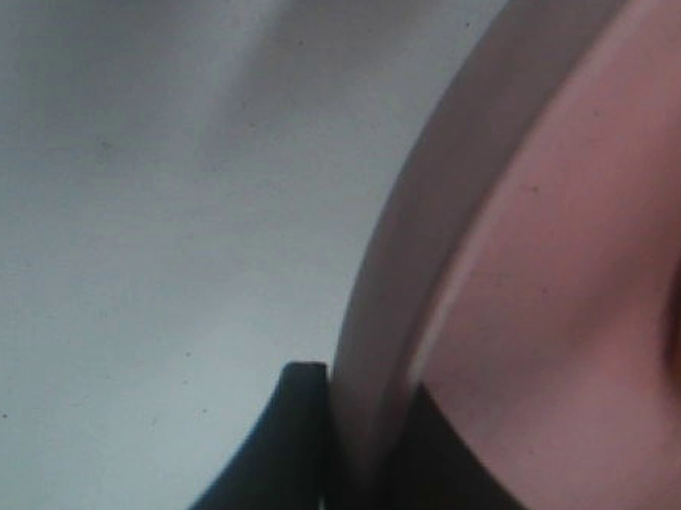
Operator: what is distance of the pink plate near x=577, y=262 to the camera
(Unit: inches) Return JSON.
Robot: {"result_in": 5.3}
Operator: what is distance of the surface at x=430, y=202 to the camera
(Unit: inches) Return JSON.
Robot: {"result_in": 3.5}
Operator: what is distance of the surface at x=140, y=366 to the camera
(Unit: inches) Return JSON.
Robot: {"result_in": 8.0}
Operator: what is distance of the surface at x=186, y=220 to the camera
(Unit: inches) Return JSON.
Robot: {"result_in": 7.5}
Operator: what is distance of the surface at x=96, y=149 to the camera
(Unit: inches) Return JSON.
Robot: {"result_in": 6.7}
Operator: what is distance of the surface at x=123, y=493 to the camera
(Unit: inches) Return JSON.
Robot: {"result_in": 8.6}
